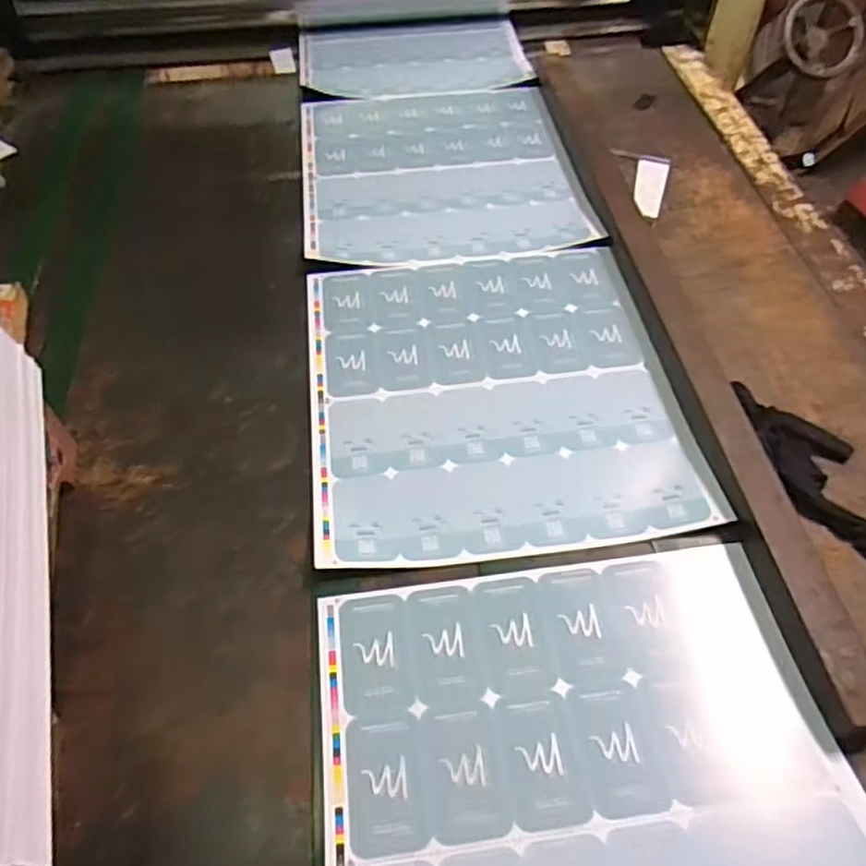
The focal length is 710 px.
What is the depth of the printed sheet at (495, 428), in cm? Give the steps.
Opposite edges: (313, 514), (735, 517)
True size ≈ 42.7 cm
Size in the image = √((735 − 313)² + (517 − 514)²) = 422 px
Depth = focal length × true size ÷ size in the image = 710 × 42.7 ÷ 422 = 71.8 cm
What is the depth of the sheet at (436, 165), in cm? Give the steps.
Opposite edges: (304, 244), (602, 225)
True size ≈ 40.3 cm
Size in the image = √((602 − 304)² + (244 − 225)²) = 299 px
Depth = focal length × true size ÷ size in the image = 710 × 40.3 ÷ 299 = 95.7 cm
